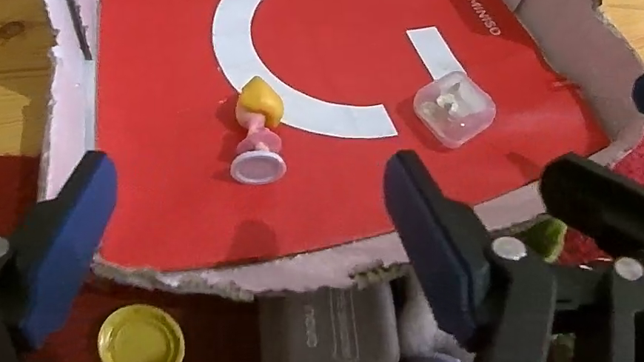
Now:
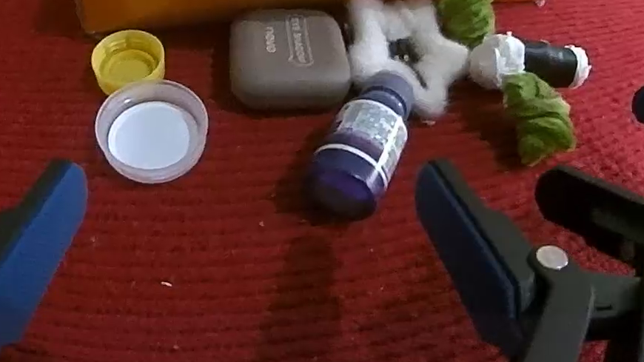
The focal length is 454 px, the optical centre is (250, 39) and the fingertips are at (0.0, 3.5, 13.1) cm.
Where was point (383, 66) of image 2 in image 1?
[435, 342]
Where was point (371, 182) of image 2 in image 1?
out of view
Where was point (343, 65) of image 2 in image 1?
[393, 350]
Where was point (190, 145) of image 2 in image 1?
out of view
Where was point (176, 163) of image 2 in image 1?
out of view
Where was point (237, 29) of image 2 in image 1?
[269, 315]
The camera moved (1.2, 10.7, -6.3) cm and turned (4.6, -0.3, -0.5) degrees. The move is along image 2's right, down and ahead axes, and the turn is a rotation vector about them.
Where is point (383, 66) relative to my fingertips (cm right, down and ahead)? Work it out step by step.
Match in image 1: (435, 342)
Lens distortion: too large to triangulate
Estimated depth ≈ 18.5 cm
Right of the camera ≈ 5.6 cm
Down from the camera ≈ 1.1 cm
Offset = (right, down, depth) - fingertips = (5.6, 1.1, 18.5) - (0.0, 3.5, 13.1) = (5.6, -2.4, 5.4) cm
Would the fingertips close on that exact spot? no
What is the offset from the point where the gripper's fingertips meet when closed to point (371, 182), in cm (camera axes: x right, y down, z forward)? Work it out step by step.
Match in image 1: out of view, so can't triangulate
Estimated depth ≈ 13.3 cm
Right of the camera ≈ 3.8 cm
Down from the camera ≈ 4.5 cm
Offset = (right, down, depth) - fingertips = (3.8, 4.5, 13.3) - (0.0, 3.5, 13.1) = (3.8, 1.0, 0.2) cm
Would the fingertips close on that exact spot? maybe
